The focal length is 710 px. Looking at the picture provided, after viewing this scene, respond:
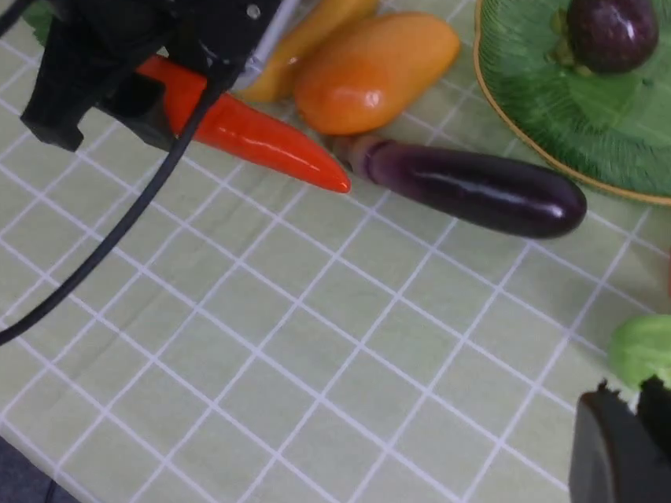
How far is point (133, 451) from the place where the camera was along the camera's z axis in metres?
0.404

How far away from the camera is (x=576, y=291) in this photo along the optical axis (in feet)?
1.420

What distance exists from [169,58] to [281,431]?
0.209 meters

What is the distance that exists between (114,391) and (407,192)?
21.6cm

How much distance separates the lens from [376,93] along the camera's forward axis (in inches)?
18.27

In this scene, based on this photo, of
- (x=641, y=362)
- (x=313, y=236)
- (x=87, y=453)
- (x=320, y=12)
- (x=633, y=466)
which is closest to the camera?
(x=633, y=466)

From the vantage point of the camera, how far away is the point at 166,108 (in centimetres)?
35.0

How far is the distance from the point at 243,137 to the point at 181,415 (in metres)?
0.163

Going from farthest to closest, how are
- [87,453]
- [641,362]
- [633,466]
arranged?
1. [87,453]
2. [641,362]
3. [633,466]

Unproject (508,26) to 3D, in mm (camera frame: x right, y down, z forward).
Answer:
(123, -160, 511)

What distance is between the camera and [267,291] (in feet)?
1.468

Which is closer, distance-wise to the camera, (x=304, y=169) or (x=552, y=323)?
(x=304, y=169)

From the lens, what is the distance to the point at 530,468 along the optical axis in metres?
0.383

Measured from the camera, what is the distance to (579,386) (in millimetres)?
404

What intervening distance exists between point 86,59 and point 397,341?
228mm

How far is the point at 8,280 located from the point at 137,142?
0.421 ft

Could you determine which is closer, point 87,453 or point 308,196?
point 87,453

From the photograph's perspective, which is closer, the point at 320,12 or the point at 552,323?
the point at 552,323

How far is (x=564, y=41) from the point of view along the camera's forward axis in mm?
499

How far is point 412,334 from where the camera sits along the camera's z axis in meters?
0.427

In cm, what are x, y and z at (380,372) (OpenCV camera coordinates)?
(2.6, 7.1, 41.6)

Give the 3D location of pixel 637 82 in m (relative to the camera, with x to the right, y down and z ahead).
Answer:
(0.213, -0.120, 0.506)

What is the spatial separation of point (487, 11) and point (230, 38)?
24.8 centimetres
